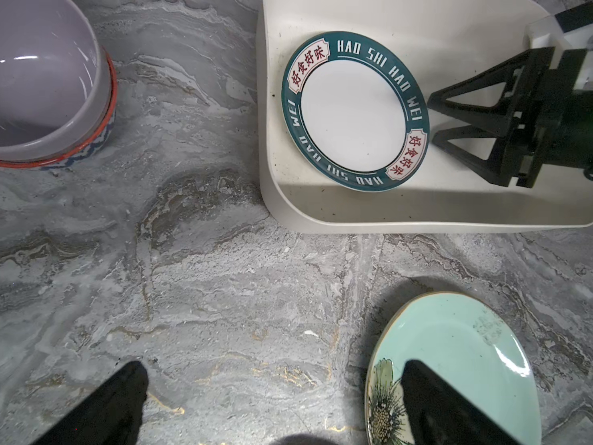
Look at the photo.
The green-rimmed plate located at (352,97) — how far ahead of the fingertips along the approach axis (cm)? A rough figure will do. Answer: The gripper's remaining advance to be level with the green-rimmed plate located at (352,97) is 29 cm.
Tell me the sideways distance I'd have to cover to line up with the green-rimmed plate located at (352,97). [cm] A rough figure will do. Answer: The lateral move that lines the hand up with the green-rimmed plate located at (352,97) is 10 cm to the right.
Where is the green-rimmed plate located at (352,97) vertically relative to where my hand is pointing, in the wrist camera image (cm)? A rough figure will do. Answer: Seen from the wrist camera, the green-rimmed plate located at (352,97) sits off the gripper axis vertically, at 7 cm up.
